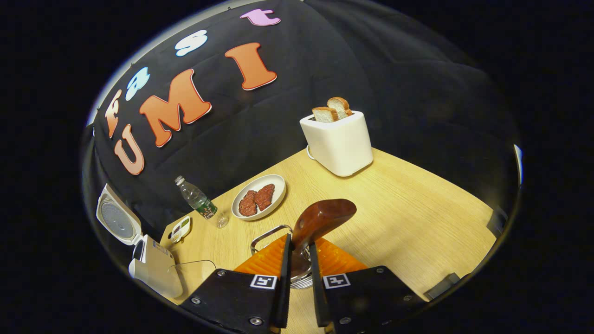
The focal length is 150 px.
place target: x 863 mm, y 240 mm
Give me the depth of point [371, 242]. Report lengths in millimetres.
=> Point [371, 242] sits about 198 millimeters away.
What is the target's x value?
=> 863 mm
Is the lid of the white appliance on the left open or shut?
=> open
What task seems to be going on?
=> preparing food
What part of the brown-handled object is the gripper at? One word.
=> handle
